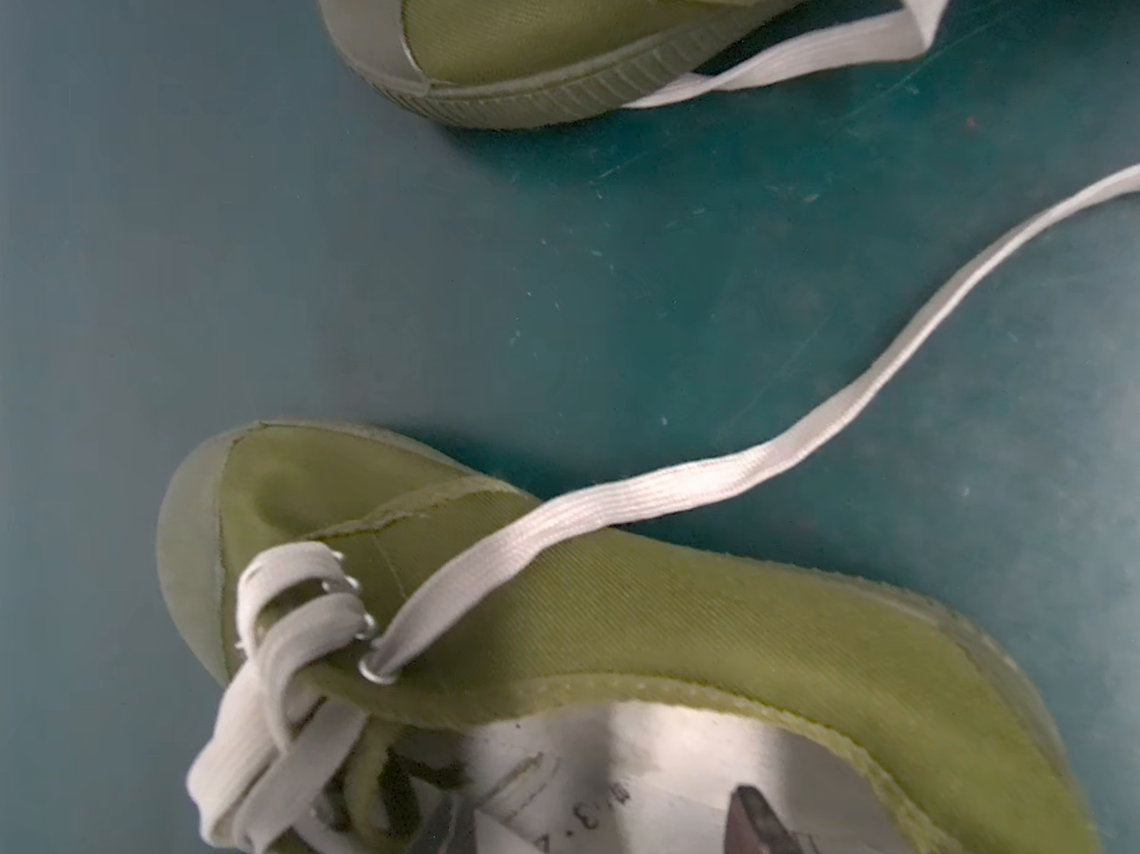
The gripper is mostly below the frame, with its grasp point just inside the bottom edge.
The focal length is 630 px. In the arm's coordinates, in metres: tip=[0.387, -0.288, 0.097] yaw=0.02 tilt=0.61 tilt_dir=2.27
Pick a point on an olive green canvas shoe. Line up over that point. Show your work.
Olive green canvas shoe: pixel (497, 30)
Going straight down, the gripper lands at: (721, 671)
Gap right in the picture ~ -0.044 m
Gap up in the picture ~ 0.150 m
Picture right, in the arm's axes = (cos(yaw), sin(yaw)) = (cos(0.02), sin(0.02)) = (1.000, 0.020)
Picture up, in the arm's axes = (-sin(yaw), cos(yaw)) = (-0.020, 1.000)
Move = gap right * picture right + gap up * picture up = -0.044 * (1.000, 0.020) + 0.150 * (-0.020, 1.000) = (-0.047, 0.149) m
New position = tip + move = (0.387, -0.288) + (-0.047, 0.149) = (0.340, -0.139) m
Length of the move = sqrt((-0.047)**2 + 0.149**2) = 0.156 m
Already lined up (within 0.02 m)? 0.156 >= 0.02, so no
